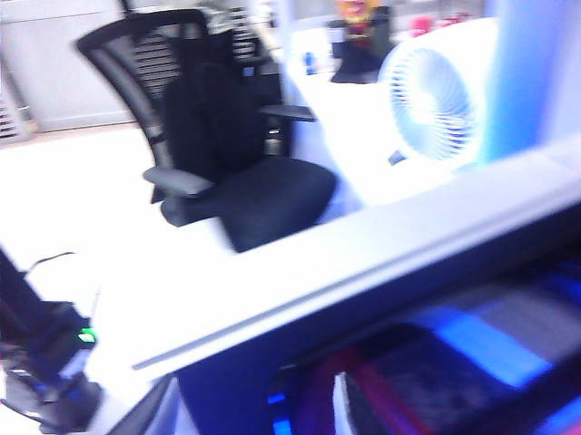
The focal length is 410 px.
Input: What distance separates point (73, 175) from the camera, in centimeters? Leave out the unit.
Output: 227
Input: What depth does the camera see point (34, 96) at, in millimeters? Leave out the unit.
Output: 2653
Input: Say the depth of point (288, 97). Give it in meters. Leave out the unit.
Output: 1.39
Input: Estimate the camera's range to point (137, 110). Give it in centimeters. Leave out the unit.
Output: 114
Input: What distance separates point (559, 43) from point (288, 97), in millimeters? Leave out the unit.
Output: 1123
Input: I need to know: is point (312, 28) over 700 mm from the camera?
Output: yep
